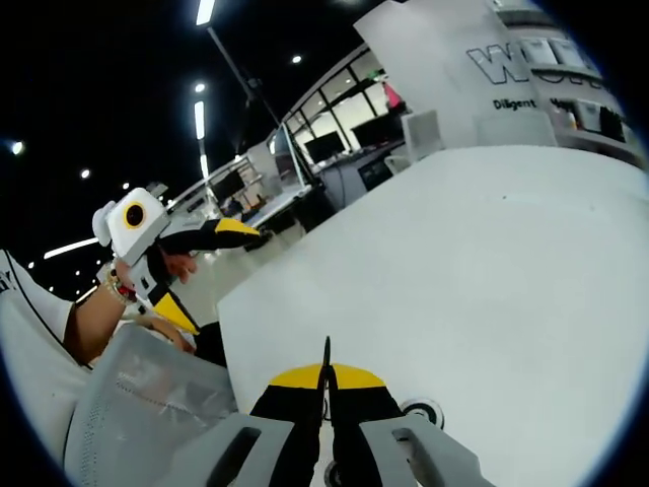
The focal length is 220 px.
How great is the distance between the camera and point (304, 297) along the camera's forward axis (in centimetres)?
37.3

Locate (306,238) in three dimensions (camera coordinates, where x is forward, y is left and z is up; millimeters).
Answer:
(625, 60, 57)

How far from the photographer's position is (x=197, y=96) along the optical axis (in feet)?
6.225

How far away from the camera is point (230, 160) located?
482.6 cm

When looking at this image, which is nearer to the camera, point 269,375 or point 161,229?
point 161,229

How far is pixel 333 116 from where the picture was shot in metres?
3.453

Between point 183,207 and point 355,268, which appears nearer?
point 355,268

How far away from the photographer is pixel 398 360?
0.194m

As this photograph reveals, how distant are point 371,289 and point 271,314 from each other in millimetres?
189

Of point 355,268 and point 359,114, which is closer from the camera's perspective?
point 355,268

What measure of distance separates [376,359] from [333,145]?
2.861 meters

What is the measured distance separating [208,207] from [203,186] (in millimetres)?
590

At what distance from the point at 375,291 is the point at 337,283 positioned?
0.083 m

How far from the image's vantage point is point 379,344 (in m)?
0.223

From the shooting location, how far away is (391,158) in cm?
159.3

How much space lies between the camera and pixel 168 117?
1936 mm

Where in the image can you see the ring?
[435, 409]

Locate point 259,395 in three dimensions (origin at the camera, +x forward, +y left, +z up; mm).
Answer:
(224, 87, -175)
